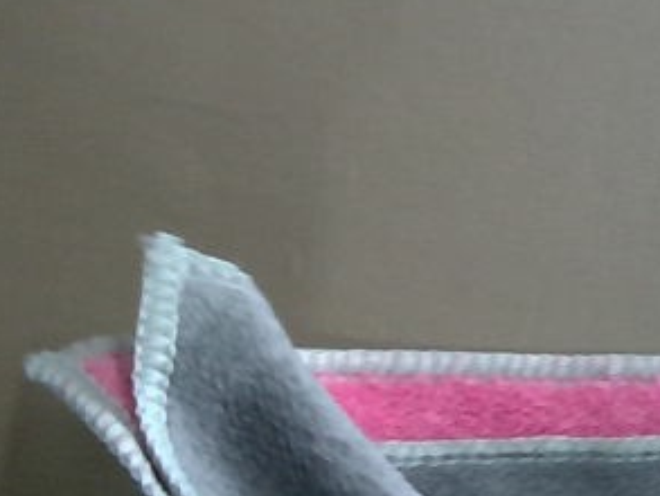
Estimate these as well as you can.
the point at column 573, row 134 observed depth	24.2 cm
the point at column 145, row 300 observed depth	22.9 cm
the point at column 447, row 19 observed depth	24.1 cm
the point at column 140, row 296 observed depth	23.0 cm
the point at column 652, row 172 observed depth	24.4 cm
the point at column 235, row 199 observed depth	23.7 cm
